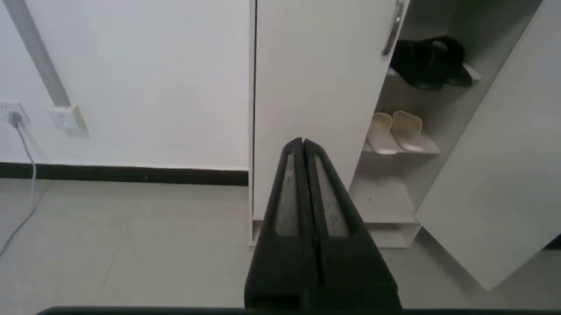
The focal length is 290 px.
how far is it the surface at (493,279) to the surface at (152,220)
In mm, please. That's roughly 776 millimeters.
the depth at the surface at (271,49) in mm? I'd say 394 millimeters.
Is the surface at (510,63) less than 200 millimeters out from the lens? no
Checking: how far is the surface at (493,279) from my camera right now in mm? I'd estimate 541 millimeters.
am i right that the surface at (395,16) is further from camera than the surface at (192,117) no
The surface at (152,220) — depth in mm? Around 763 millimeters.
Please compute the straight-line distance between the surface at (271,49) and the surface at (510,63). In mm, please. roughly 369 millimeters
